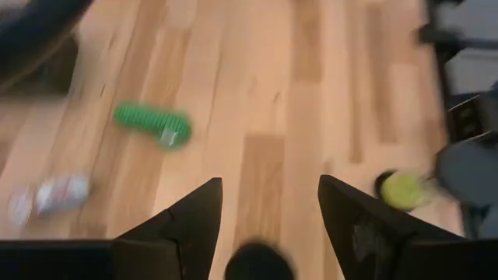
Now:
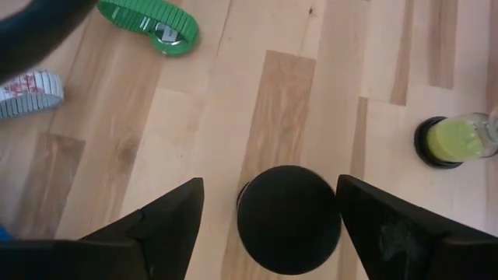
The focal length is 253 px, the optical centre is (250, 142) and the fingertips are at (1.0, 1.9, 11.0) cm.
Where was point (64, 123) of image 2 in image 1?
[90, 213]
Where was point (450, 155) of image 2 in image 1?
[401, 204]
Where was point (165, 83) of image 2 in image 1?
[167, 170]
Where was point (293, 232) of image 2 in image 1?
out of view
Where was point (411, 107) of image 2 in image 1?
[367, 164]
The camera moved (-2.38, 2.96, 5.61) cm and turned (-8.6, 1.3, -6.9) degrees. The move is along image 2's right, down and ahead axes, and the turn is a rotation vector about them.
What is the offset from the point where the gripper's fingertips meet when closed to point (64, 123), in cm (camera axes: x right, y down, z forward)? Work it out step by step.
Same point in image 1: (90, 213)
Lens distortion: small
With the camera's turn undone = (90, 213) rotated by (8.6, -1.3, 6.9) degrees = (81, 155)
Parallax in y = 155 - 123 = 32 px
Pixels from centre = 155 - 142 = 13 px
Depth = (focal length · move down - pixels from centre · move ahead) / parallax = (253 · 2.96 - 13 · 5.61) / 32 = (748.88 - 72.93) / 32 = 675.95 / 32 = 21.1 cm
Right of the camera ≈ -15.7 cm
Down from the camera ≈ -1.6 cm
Offset = (right, down, depth) - fingertips = (-15.7, -1.6, 21.1) - (1.0, 1.9, 11.0) = (-16.7, -3.5, 10.1) cm
Between the fingers? no
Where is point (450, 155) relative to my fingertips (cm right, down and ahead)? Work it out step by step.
Same point in image 1: (401, 204)
Lens distortion: small
With the camera's turn undone = (401, 204) rotated by (8.6, -1.3, 6.9) degrees = (383, 181)
Parallax in x = 383 - 450 = -67 px
Pixels from centre = 383 - 250 = 133 px
Depth = (focal length · move right - pixels from centre · move ahead) / parallax = (253 · (-2.38) - 133 · 5.61) / (-67) = (-602.14 - 746.13) / (-67) = -1348.27 / (-67) = 20.1 cm
Right of the camera ≈ 16.1 cm
Down from the camera ≈ 1.1 cm
Offset = (right, down, depth) - fingertips = (16.1, 1.1, 20.1) - (1.0, 1.9, 11.0) = (15.1, -0.8, 9.1) cm
Between the fingers? no
